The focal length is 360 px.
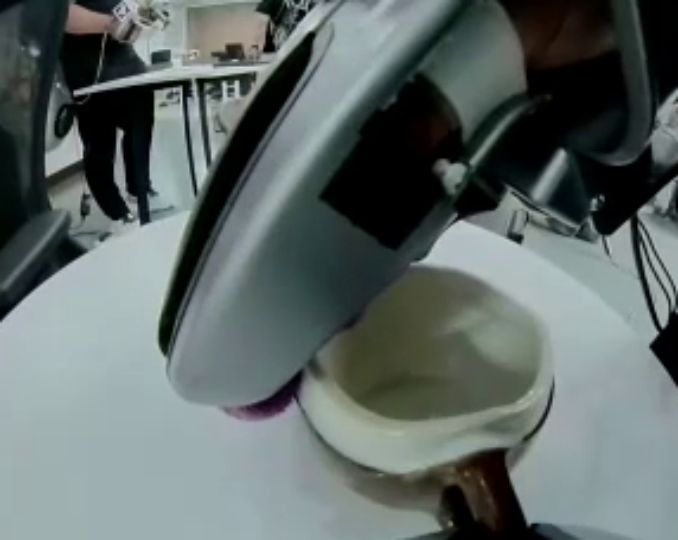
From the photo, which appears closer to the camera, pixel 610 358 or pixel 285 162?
pixel 285 162

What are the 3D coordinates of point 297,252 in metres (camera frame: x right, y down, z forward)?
(-0.010, -0.004, 0.093)

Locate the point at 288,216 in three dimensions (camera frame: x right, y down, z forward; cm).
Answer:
(-1.2, -1.2, 8.9)

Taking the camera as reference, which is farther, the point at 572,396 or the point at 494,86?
the point at 572,396

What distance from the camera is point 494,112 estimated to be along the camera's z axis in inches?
3.64

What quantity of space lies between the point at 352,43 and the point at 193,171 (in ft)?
7.592

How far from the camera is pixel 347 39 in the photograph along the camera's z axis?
0.087m

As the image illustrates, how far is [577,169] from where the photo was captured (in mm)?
109

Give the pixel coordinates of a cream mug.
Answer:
(427, 368)

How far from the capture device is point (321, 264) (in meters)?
0.096

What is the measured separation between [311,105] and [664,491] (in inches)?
9.03

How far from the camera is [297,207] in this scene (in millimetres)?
88

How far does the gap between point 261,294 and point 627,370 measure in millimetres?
238

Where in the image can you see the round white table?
(84, 493)

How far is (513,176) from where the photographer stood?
0.121 m

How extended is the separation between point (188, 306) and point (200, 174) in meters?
2.280

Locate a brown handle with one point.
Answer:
(480, 493)

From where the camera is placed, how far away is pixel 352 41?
0.280 ft

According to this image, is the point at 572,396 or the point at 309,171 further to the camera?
the point at 572,396

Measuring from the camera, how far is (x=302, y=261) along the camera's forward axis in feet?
0.312
